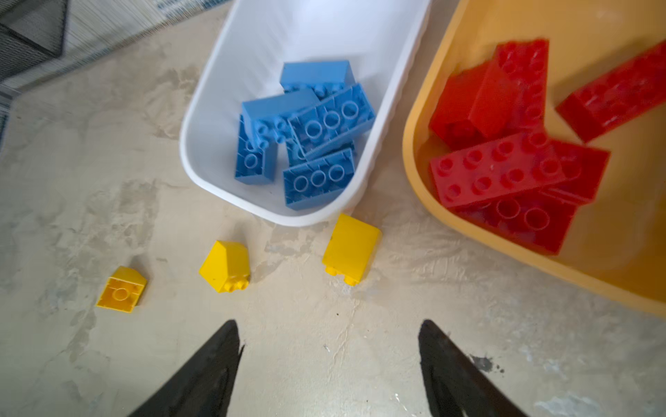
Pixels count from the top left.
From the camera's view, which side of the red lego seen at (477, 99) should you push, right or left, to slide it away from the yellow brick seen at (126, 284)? left
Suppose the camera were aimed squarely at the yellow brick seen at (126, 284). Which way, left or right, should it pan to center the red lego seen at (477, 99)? right
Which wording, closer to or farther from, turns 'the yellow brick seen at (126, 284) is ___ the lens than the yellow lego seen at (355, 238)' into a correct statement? farther from
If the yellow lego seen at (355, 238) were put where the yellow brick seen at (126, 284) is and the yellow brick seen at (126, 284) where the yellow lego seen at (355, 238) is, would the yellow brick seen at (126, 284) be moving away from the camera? no
